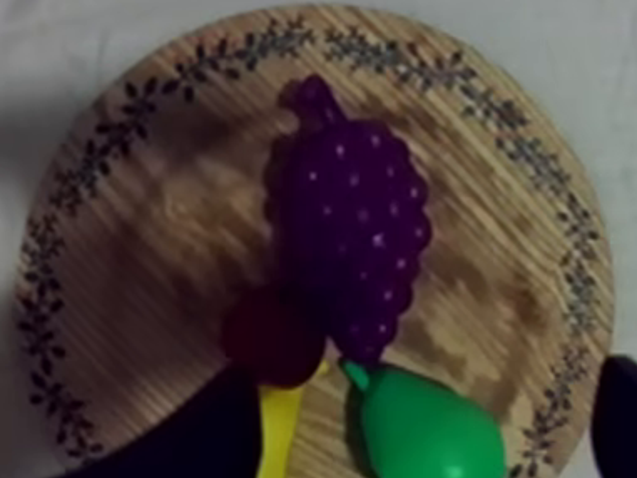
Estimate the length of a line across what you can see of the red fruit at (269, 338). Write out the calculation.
Physical size ≈ 4.8 cm
Endpoints: (232, 307), (310, 373)
Size in pixels = √((310 − 232)² + (373 − 307)²) = 102 px
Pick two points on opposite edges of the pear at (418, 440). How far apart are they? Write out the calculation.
Physical size ≈ 6.6 cm
Endpoints: (365, 452), (495, 423)
Size in pixels = √((495 − 365)² + (452 − 423)²) = 133 px
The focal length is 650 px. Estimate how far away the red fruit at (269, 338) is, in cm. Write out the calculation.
Depth = focal length × physical size / size in pixels = 650 × 4.8 / 102 = 30.6 cm
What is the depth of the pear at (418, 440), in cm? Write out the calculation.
Depth = focal length × physical size / size in pixels = 650 × 6.6 / 133 = 32.3 cm
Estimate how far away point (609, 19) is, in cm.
37.1
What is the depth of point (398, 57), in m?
0.328
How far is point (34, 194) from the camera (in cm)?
29.4
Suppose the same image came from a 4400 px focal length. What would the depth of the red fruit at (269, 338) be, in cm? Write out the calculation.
Depth = focal length × physical size / size in pixels = 4400 × 4.8 / 102 = 207.1 cm
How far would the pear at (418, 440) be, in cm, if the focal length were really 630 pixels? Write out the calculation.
Depth = focal length × physical size / size in pixels = 630 × 6.6 / 133 = 31.3 cm
